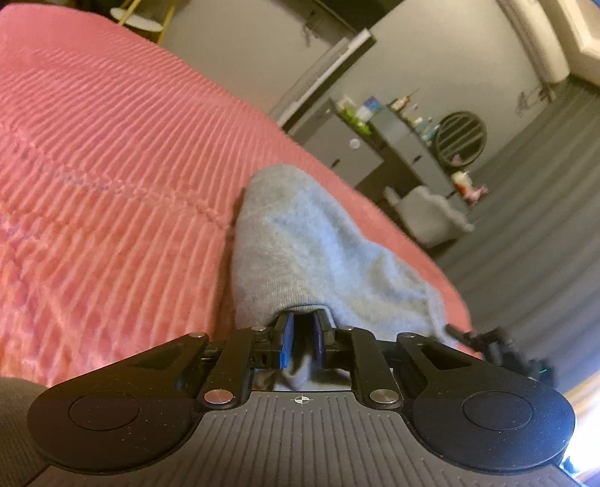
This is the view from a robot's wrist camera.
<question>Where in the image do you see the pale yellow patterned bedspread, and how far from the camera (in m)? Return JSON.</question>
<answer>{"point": null, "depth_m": null}</answer>
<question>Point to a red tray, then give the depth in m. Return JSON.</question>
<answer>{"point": null, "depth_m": null}</answer>
<question>Locate the pink ribbed bedspread with one point. Return JSON.</question>
<answer>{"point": [113, 150]}</answer>
<question>Tell me how far into the scene the grey dresser sits, measured from the camera. Report lengths in m. Return JSON.</question>
<answer>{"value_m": 1.40}</answer>
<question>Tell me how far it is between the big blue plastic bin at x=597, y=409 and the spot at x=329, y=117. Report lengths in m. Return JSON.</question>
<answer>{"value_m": null}</answer>
<question>How distant is the spot at x=425, y=133 from the spot at x=282, y=69 in m? Return JSON.</question>
<answer>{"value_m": 1.00}</answer>
